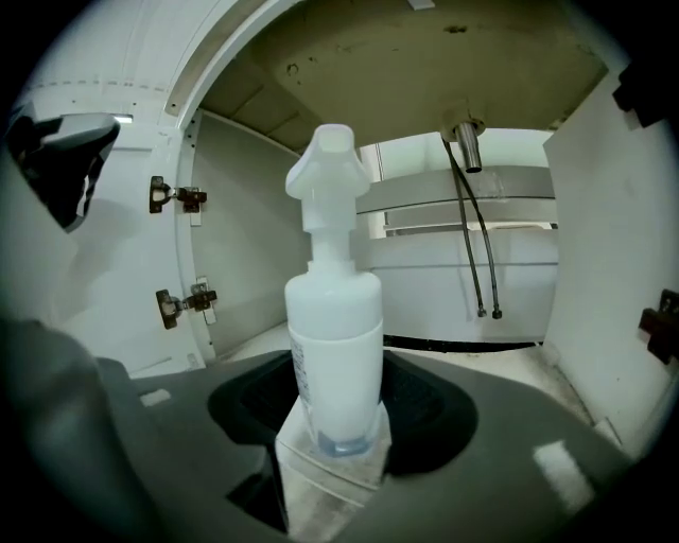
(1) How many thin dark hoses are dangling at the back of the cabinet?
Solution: There are two thin hoses hanging down.
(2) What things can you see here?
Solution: A white bottle, a gripper, hoses, a metal pipe, hinges and an open cabinet.
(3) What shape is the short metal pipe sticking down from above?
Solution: A short, straight cylinder.
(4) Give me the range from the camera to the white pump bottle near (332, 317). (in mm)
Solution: Roughly 62 millimetres
